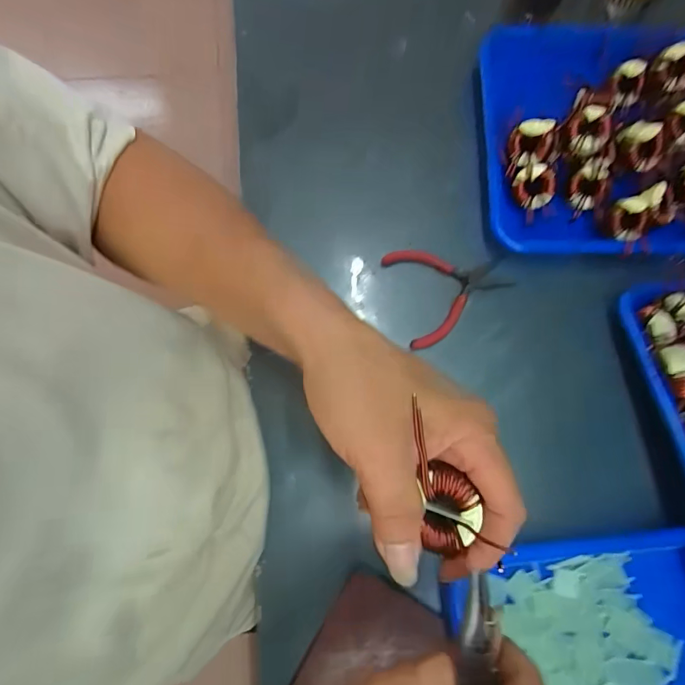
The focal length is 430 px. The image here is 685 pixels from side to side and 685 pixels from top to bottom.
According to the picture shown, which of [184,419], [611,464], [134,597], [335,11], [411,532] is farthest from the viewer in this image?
[335,11]

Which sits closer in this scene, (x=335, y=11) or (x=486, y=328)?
(x=486, y=328)

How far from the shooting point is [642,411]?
0.400 metres

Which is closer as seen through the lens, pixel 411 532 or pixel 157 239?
pixel 411 532

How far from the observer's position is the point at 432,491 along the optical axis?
211 mm

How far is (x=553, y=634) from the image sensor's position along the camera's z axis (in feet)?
1.120

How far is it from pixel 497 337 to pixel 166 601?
347 millimetres

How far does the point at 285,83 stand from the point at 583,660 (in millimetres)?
666

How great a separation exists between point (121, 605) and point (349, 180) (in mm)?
519

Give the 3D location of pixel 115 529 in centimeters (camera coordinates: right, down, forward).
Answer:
(-13.4, 11.0, 25.6)

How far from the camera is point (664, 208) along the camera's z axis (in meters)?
0.412

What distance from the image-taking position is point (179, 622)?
0.966 feet

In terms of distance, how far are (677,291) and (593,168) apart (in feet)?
0.449

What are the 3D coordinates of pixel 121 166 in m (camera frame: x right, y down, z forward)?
(-0.146, -0.116, 0.286)

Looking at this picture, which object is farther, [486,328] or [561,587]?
[486,328]

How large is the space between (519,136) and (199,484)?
0.413 metres

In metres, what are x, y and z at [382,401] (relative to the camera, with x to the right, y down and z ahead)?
(0.019, 0.028, 0.205)

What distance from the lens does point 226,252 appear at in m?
0.273

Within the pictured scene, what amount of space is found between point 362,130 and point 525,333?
0.339 meters

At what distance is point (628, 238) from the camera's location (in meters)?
0.401

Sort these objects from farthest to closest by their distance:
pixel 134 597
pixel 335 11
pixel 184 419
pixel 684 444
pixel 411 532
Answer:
pixel 335 11 → pixel 684 444 → pixel 184 419 → pixel 134 597 → pixel 411 532

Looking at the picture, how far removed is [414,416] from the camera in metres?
0.200

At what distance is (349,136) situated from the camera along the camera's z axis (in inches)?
22.36
